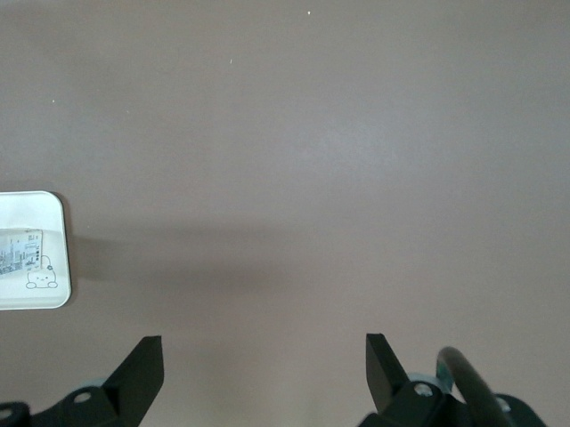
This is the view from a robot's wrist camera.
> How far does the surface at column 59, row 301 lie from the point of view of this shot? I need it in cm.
Around 64.5 centimetres.
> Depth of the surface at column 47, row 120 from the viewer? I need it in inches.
Depth: 24.4 inches.
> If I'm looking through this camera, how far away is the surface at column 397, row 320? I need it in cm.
Its depth is about 64.0 centimetres.
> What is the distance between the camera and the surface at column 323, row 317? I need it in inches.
It's roughly 25.3 inches from the lens.
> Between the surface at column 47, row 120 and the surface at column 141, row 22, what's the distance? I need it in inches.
Close to 9.6 inches.
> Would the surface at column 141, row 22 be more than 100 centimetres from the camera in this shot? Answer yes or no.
No.
